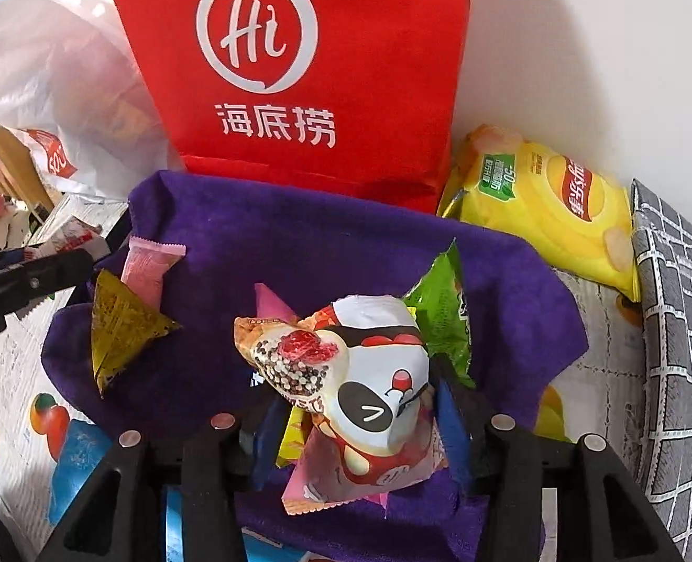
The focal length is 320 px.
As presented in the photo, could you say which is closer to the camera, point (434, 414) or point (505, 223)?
point (434, 414)

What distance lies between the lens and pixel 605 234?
0.190m

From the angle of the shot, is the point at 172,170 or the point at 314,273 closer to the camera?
the point at 314,273

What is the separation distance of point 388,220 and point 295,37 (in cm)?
13.1

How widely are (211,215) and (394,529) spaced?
0.879 ft

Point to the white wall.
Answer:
[592, 26]

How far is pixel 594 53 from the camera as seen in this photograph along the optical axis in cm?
15.2

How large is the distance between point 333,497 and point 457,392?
2.28 inches

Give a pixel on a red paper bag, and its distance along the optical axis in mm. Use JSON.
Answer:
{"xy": [298, 58], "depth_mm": 141}

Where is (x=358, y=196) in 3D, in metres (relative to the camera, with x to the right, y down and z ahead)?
(0.008, -0.058, 0.217)

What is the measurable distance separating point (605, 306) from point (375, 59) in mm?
239

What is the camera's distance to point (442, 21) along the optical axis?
101mm

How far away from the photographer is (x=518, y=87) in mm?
212

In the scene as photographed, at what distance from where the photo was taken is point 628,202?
203 millimetres

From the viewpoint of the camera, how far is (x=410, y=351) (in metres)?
0.098

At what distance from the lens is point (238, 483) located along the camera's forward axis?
6.6 centimetres

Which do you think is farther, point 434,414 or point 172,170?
point 172,170

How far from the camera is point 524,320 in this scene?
172 millimetres

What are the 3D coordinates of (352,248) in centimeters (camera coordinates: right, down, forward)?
(0.4, -2.4, 23.2)
